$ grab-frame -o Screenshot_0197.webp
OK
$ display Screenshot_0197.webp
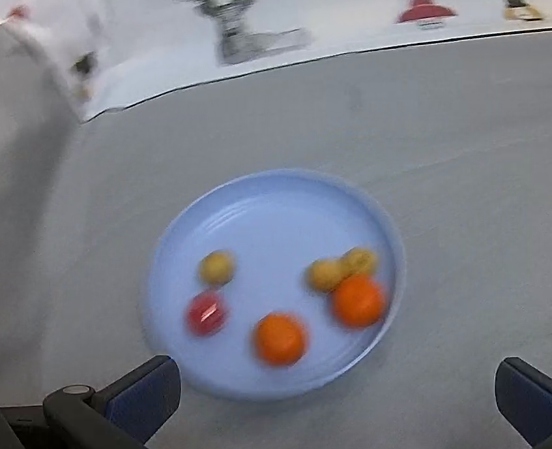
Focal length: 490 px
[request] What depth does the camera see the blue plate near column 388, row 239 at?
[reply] 374 millimetres
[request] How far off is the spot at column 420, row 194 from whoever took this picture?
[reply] 420 millimetres
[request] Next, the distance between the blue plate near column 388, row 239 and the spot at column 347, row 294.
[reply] 61 millimetres
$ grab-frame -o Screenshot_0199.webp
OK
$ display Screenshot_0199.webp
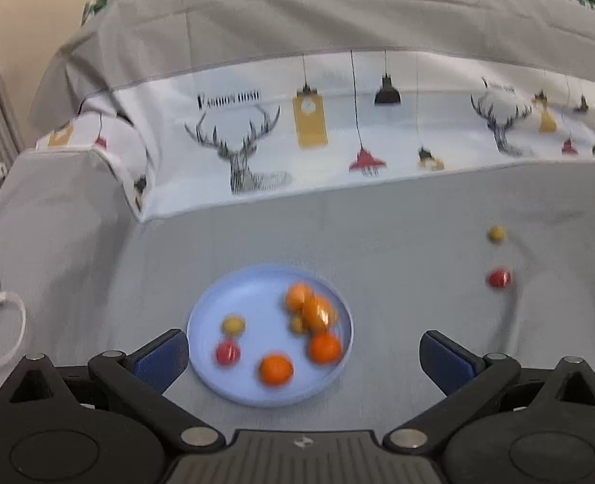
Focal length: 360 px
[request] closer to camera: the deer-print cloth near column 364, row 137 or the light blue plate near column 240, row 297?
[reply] the light blue plate
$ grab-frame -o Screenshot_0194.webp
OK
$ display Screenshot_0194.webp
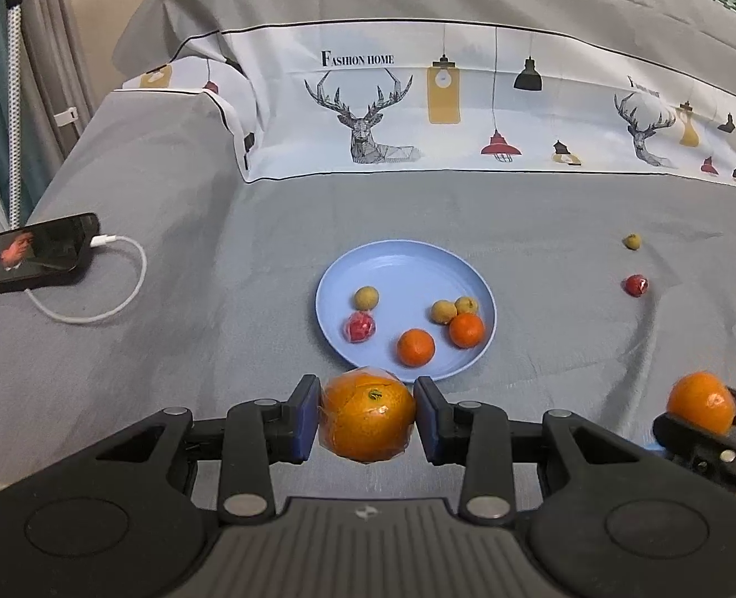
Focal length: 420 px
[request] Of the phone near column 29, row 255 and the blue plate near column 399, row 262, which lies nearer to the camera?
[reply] the phone
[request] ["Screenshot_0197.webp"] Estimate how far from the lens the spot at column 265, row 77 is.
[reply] 565 millimetres
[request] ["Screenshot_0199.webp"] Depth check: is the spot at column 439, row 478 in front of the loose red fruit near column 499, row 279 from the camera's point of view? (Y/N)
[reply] Y
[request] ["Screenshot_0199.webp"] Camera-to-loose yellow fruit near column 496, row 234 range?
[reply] 545 millimetres
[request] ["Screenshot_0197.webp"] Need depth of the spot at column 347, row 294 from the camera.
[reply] 345 millimetres
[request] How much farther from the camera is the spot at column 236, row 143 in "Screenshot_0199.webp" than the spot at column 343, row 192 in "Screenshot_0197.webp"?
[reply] 301 millimetres
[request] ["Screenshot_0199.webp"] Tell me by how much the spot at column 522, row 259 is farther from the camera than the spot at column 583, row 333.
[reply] 126 millimetres
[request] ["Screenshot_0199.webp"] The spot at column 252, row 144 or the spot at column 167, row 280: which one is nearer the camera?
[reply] the spot at column 167, row 280
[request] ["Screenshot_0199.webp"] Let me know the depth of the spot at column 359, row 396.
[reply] 369 millimetres
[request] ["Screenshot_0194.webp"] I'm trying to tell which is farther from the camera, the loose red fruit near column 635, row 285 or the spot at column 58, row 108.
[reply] the spot at column 58, row 108
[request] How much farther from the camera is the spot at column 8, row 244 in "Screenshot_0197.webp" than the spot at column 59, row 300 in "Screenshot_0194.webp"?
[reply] 130 millimetres
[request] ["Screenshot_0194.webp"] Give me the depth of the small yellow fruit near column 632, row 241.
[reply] 563 millimetres
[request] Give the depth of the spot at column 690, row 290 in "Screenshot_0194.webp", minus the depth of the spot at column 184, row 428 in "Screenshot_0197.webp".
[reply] 171 millimetres
